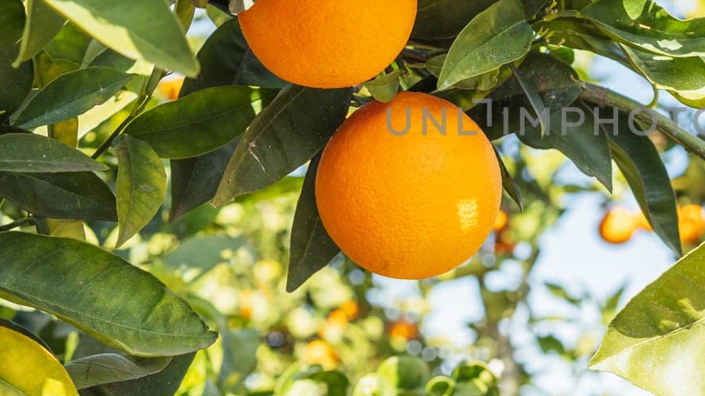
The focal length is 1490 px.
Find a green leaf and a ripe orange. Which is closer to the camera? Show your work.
Green leaf: pixel (86, 291), depth ≈ 55.9 cm
Ripe orange: pixel (409, 186), depth ≈ 62.0 cm
Comparison: 55.9 < 62.0
Answer: green leaf
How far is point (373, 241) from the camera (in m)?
0.63
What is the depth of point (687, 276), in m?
0.61
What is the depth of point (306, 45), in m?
0.58
